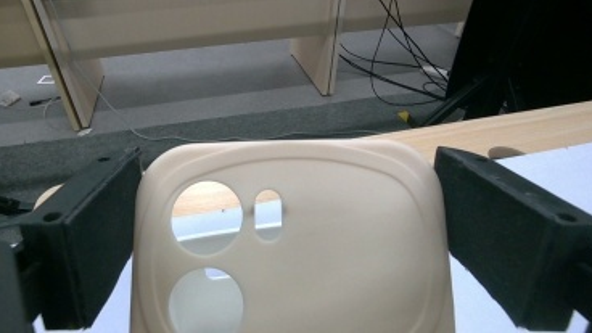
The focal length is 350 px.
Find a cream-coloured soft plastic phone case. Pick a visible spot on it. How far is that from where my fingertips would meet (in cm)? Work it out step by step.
Where the fingertips would meet: pixel (286, 163), depth ≈ 11.4 cm
Cream-coloured soft plastic phone case: pixel (348, 274), depth ≈ 8.7 cm
Forward = object depth - fingertip depth = 8.7 - 11.4 = -2.7 cm
Right of the fingertips ≈ 1.3 cm
Down from the fingertips ≈ 2.6 cm
Distance = sqrt(forward^2 + right^2 + down^2) = sqrt((-2.7)^2 + 1.3^2 + 2.6^2) = 4.0 cm
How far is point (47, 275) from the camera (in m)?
0.066
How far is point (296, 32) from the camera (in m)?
1.604
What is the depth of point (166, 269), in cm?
8.6
